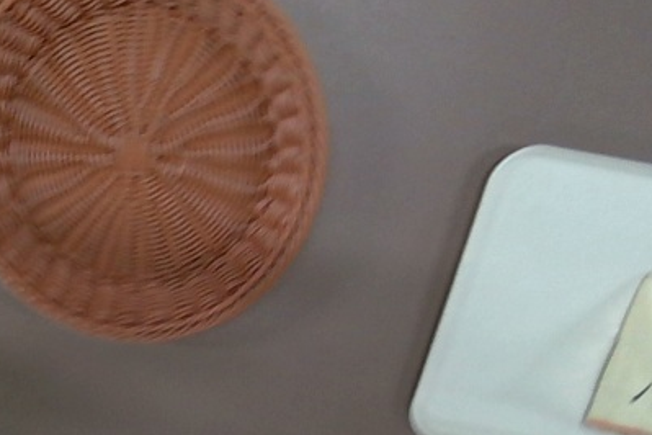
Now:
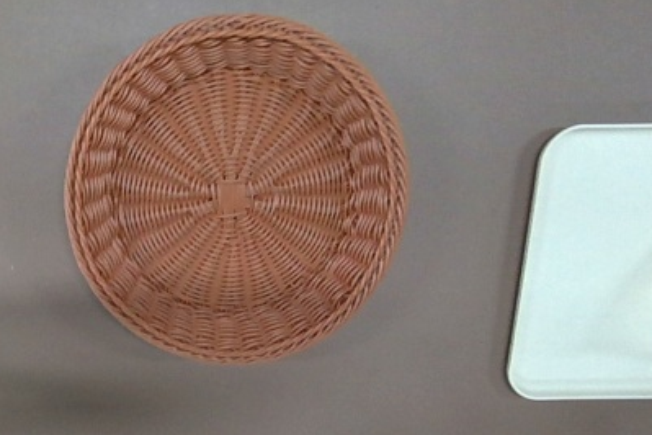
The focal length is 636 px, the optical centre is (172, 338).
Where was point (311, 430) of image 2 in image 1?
[191, 424]
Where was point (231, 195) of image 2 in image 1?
[134, 150]
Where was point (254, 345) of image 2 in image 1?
[130, 322]
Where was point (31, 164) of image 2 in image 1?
out of view
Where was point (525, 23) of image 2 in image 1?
[502, 15]
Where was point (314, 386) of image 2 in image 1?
[201, 378]
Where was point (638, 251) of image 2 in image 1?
[581, 302]
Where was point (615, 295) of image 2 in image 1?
[546, 345]
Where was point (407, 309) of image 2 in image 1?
[315, 316]
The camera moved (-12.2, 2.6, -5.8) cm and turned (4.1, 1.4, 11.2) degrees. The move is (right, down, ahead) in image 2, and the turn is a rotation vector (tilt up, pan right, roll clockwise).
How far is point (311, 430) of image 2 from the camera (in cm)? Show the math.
Same point in image 1: (191, 424)
Lens distortion: small
Without the rotation = (191, 424) rotated by (-4.1, -1.4, -11.2) degrees = (197, 467)
Shift in x = 197 - 311 = -114 px
Pixels from centre = 197 - 172 = 25 px
Depth = (focal length × move right - pixels from centre × move ahead) / shift = (636 × (-12.2) - 25 × (-5.8)) / (-114) = (-7759.2 - (-145)) / (-114) = -7614.2 / (-114) = 66.8 cm
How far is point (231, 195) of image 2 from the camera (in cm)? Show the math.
Same point in image 1: (134, 150)
Lens distortion: small
Without the rotation = (134, 150) rotated by (-4.1, -1.4, -11.2) degrees = (88, 210)
Shift in x = 88 - 231 = -143 px
Pixels from centre = 88 - 172 = -84 px
Depth = (focal length × move right - pixels from centre × move ahead) / shift = (636 × (-12.2) - (-84) × (-5.8)) / (-143) = (-7759.2 - 487.2) / (-143) = -8246.4 / (-143) = 57.7 cm
